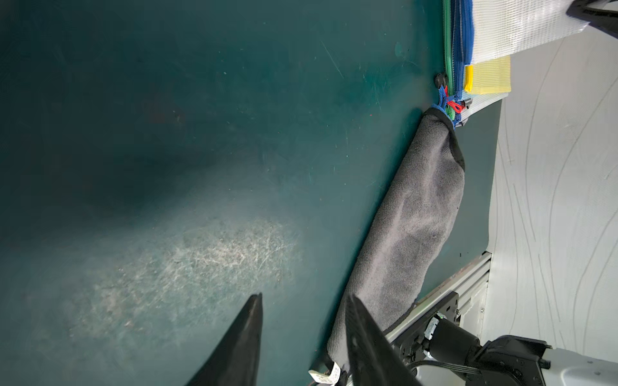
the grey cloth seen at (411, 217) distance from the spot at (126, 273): 29.0cm
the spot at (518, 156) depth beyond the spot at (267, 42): 32.5cm
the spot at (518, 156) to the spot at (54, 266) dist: 71.9cm
